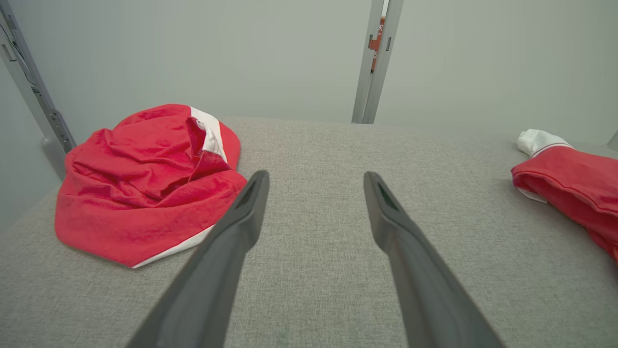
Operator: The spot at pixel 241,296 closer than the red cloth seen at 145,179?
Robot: yes
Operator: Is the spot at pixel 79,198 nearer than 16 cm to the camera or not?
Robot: no
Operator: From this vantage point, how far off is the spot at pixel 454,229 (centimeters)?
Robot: 23.7
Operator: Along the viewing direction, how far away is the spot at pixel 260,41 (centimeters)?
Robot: 63.8
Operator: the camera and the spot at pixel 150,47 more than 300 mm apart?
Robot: yes
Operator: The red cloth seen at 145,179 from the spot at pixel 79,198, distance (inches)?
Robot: 2.3
